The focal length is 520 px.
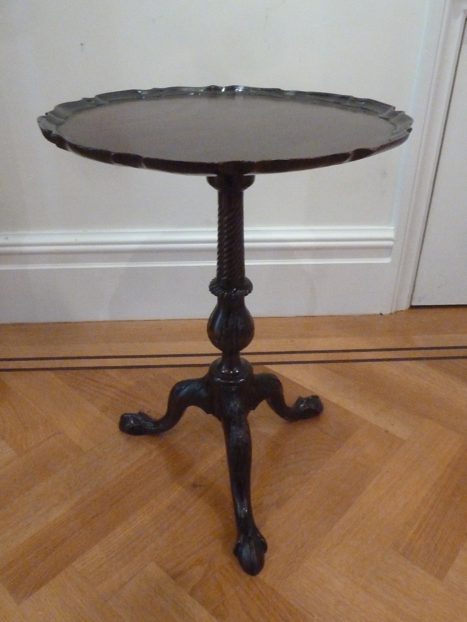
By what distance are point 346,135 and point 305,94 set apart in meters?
0.34

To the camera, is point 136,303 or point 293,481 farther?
point 136,303

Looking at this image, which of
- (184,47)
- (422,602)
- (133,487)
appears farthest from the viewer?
(184,47)

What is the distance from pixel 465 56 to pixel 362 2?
1.03ft

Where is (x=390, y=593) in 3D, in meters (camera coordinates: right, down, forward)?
(0.26, 0.47, 0.86)

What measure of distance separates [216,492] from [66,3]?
3.87 ft

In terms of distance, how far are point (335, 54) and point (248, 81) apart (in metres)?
0.23

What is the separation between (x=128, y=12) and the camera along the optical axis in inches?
49.1

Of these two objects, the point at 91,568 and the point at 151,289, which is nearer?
the point at 91,568

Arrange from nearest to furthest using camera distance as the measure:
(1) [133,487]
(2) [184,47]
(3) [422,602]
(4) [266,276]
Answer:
1. (3) [422,602]
2. (1) [133,487]
3. (2) [184,47]
4. (4) [266,276]

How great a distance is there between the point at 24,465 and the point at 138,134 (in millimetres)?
756

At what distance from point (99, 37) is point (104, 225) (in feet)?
1.59

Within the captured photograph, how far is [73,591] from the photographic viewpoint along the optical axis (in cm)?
87

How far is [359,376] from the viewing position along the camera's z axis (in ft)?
4.53

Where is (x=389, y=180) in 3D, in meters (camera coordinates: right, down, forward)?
(0.45, -0.37, 1.47)

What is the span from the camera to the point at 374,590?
866 millimetres

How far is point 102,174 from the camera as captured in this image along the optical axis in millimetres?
1431

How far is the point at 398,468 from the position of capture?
110 centimetres

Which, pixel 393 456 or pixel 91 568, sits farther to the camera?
pixel 393 456

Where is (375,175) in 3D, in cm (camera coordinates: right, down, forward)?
(40, -38, 146)

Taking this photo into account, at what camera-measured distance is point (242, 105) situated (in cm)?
97

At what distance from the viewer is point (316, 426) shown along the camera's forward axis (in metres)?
1.22

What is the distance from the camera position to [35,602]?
0.85 m
